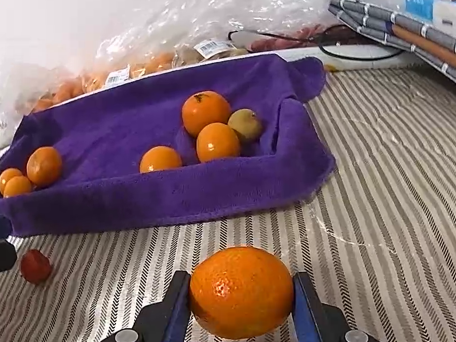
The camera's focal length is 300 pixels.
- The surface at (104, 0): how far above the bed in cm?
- roughly 16.4 centimetres
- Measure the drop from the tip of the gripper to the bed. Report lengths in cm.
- roughly 2.3 centimetres
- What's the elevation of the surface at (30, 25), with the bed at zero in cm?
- roughly 18.9 centimetres
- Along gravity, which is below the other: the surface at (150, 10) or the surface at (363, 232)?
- the surface at (363, 232)
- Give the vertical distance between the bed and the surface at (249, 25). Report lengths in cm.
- roughly 6.3 centimetres
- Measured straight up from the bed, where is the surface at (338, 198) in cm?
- roughly 0.0 centimetres
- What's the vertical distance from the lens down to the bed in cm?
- roughly 13.6 centimetres
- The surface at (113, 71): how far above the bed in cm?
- roughly 3.9 centimetres
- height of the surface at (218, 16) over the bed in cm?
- roughly 7.9 centimetres
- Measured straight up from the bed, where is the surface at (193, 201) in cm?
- roughly 1.7 centimetres
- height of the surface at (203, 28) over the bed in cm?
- roughly 6.6 centimetres
